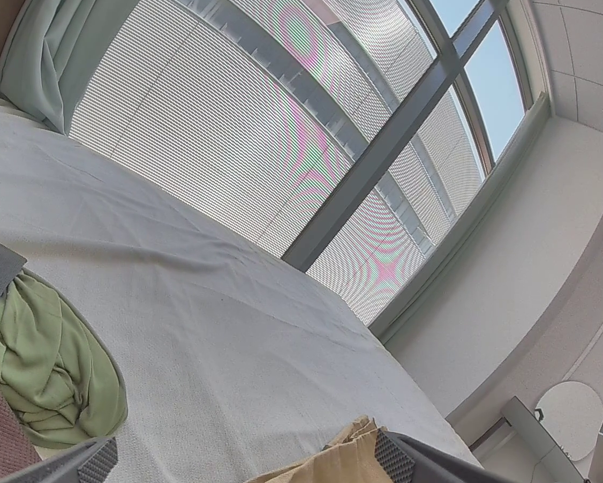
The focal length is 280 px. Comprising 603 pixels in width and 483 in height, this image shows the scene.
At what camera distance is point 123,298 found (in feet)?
0.914

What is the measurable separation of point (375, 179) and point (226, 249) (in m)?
1.046

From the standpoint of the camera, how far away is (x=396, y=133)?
155.1 cm

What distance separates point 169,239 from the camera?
0.543 meters

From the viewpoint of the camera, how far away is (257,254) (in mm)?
1086

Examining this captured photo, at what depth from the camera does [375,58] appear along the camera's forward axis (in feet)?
4.530

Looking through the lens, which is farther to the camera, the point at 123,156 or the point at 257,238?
the point at 257,238

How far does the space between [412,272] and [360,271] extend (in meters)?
0.588

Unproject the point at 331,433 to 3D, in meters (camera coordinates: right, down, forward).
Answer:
(0.053, 0.265, 0.336)

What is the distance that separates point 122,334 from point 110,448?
209 mm

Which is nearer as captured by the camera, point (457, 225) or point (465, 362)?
point (465, 362)

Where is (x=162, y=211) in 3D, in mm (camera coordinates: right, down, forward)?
(-371, -93, 700)

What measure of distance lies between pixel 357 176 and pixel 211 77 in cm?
90.7

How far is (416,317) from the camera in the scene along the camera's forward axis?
2097 mm

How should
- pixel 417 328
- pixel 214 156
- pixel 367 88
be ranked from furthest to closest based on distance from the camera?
pixel 417 328, pixel 367 88, pixel 214 156

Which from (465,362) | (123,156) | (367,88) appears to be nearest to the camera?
(123,156)

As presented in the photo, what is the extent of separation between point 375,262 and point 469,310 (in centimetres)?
80.9

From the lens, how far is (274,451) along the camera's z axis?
236 millimetres

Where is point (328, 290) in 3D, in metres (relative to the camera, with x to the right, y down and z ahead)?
(0.163, 0.283, 1.631)

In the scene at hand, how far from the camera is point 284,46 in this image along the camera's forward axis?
1108 mm

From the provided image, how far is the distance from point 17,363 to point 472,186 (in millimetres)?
2728

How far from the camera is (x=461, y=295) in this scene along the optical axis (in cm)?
198.5
